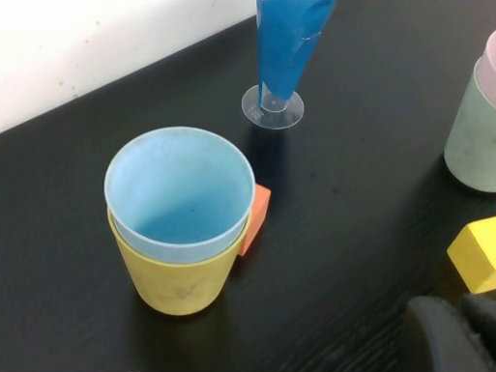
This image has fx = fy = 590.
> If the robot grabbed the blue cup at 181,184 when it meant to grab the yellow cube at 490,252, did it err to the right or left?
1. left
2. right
1. left
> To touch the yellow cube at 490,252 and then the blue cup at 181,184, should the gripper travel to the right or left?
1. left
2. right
1. left
